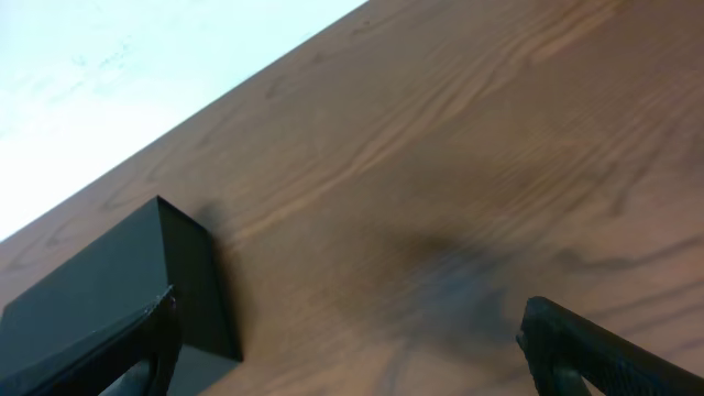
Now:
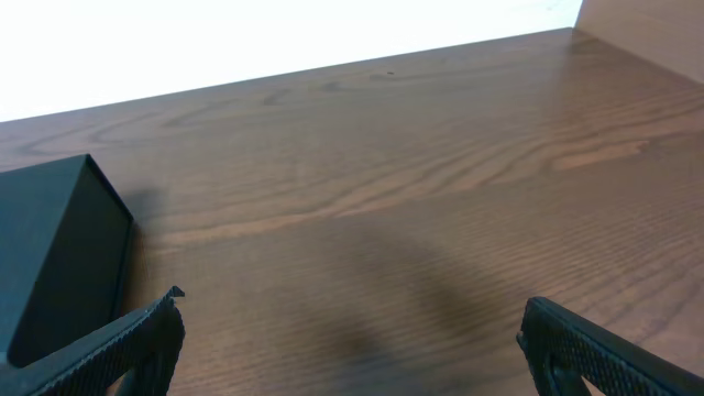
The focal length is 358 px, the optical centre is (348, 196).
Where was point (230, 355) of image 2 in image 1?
[314, 301]
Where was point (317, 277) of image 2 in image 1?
[358, 226]
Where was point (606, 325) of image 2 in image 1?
[596, 186]
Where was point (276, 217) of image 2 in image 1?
[312, 191]
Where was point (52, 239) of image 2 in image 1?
[165, 263]
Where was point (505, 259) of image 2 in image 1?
[503, 160]
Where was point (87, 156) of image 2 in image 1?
[157, 197]
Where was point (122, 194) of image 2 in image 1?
[192, 214]
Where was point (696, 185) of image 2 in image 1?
[674, 27]
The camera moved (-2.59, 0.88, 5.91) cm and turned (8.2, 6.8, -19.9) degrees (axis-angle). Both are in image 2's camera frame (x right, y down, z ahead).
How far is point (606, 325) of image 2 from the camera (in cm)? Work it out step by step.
In image 1: (596, 186)
Lens distortion: small
Corrected for the turn = (596, 186) rotated by (-8.2, -6.8, 19.9) degrees = (524, 310)
Shift in x = 524 - 606 = -82 px
Pixels from centre = 524 - 348 = 176 px
Depth = (focal length * move right - pixels from centre * move ahead) / shift = (358 * (-2.59) - 176 * 5.91) / (-82) = (-927.22 - 1040.16) / (-82) = -1967.38 / (-82) = 24.0 cm
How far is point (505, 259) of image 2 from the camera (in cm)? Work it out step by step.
In image 1: (503, 160)
Lens distortion: small
Corrected for the turn = (503, 160) rotated by (-8.2, -6.8, 19.9) degrees = (450, 257)
Shift in x = 450 - 505 = -55 px
Pixels from centre = 450 - 348 = 102 px
Depth = (focal length * move right - pixels from centre * move ahead) / shift = (358 * (-2.59) - 102 * 5.91) / (-55) = (-927.22 - 602.82) / (-55) = -1530.04 / (-55) = 27.8 cm
